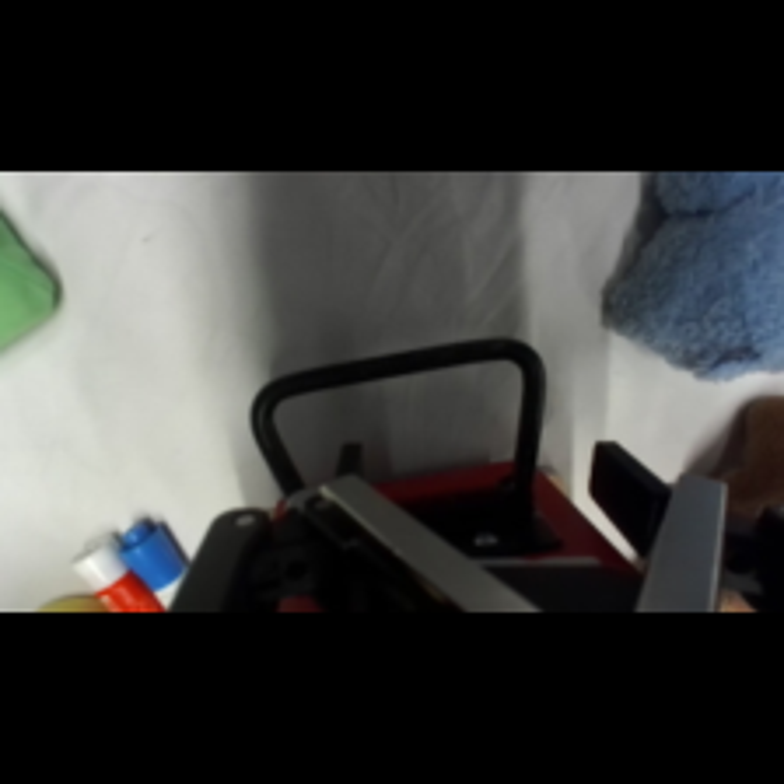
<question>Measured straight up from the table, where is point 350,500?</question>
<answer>about 3.8 in</answer>
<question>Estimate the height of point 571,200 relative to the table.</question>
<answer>about 0.0 in</answer>
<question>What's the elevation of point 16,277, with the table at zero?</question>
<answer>about 0.7 in</answer>
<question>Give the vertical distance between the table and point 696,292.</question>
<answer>about 1.6 in</answer>
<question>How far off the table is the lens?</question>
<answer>about 7.4 in</answer>
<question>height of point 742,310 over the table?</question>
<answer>about 1.9 in</answer>
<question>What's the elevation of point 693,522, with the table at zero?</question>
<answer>about 4.6 in</answer>
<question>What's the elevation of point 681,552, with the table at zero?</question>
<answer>about 4.9 in</answer>
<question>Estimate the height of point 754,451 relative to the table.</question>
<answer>about 0.8 in</answer>
